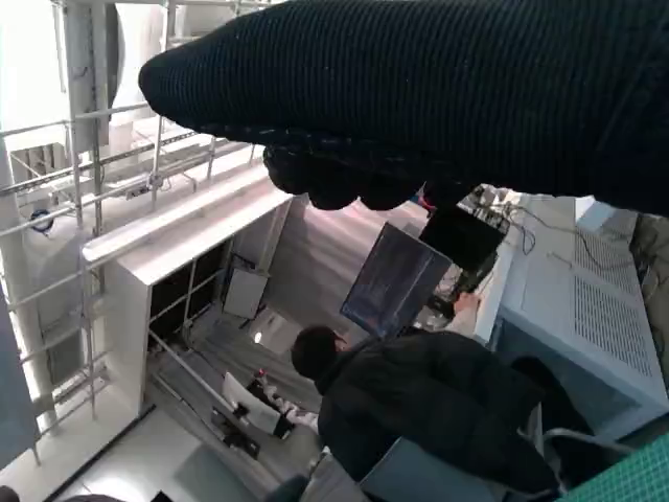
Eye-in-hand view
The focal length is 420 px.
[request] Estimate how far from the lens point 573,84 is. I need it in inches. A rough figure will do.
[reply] Maybe 2 inches.
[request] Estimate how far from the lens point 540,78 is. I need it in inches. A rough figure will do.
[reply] Maybe 2 inches.
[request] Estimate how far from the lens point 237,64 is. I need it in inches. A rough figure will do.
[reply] Maybe 3 inches.
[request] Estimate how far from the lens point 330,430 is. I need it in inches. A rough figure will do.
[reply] Maybe 37 inches.
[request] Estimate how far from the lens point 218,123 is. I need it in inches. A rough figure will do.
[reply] Maybe 3 inches.
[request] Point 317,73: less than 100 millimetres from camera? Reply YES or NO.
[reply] YES
